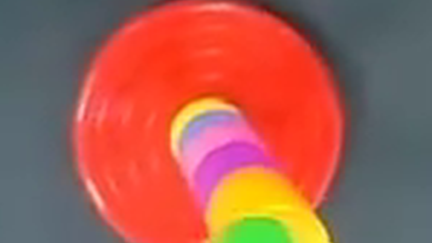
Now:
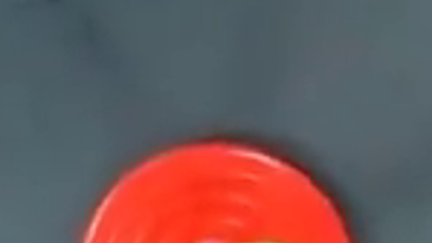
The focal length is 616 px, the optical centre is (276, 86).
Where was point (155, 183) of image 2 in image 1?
[130, 53]
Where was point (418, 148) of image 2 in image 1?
out of view
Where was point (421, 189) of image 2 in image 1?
[389, 11]
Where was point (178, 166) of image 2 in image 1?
[149, 31]
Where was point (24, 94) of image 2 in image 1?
out of view
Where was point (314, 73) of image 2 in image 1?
out of view
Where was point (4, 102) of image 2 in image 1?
out of view
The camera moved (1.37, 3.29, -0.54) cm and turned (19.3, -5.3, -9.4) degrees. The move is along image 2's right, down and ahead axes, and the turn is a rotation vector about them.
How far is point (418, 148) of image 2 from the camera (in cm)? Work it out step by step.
Same point in image 1: out of view, so can't triangulate
Depth by eye ≈ 40.9 cm
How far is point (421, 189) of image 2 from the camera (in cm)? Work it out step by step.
Same point in image 1: (389, 11)
Lens distortion: too large to triangulate
Depth by eye ≈ 40.2 cm
